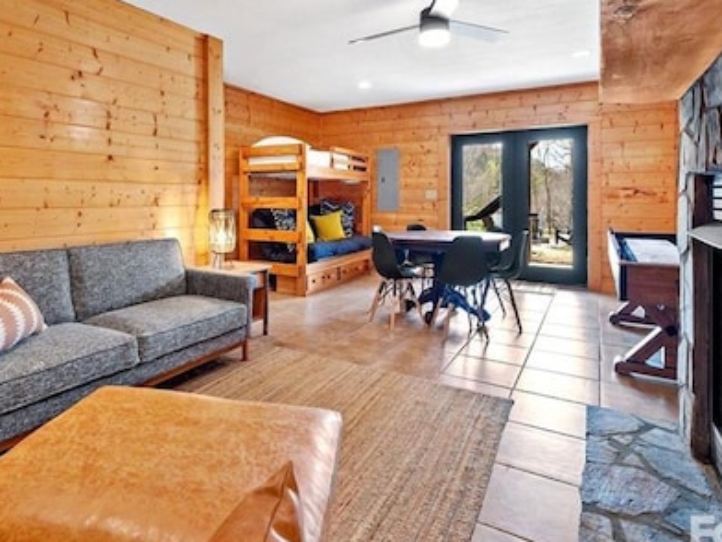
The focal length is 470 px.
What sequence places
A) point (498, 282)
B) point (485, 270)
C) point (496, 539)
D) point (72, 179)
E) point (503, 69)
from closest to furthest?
point (496, 539) → point (72, 179) → point (485, 270) → point (503, 69) → point (498, 282)

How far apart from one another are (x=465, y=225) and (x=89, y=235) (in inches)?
197

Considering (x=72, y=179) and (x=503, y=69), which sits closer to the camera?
(x=72, y=179)

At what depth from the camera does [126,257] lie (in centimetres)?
293

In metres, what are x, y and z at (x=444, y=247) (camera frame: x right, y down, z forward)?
(0.66, -0.21, 4.03)

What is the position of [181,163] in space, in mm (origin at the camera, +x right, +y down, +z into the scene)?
(-1503, -899, 3674)

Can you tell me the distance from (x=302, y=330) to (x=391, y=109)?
13.8 feet

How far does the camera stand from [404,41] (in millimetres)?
4159

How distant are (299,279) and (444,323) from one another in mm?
1831

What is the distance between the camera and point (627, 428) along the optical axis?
2567 millimetres

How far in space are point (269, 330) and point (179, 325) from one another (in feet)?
4.64

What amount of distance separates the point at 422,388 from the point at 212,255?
85.2 inches

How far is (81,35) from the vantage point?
9.07ft

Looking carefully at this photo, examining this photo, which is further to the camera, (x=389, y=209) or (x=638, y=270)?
(x=389, y=209)

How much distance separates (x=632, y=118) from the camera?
574cm

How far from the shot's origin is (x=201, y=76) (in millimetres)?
3755

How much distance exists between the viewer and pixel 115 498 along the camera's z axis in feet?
3.42

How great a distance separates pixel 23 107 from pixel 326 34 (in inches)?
97.2

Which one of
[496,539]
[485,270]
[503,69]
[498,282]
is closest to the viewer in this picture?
[496,539]

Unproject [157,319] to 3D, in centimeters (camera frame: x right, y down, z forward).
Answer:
(-117, 28, 258)

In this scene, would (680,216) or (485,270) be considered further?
(485,270)

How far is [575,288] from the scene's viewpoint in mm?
6145

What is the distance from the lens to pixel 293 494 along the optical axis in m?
0.69
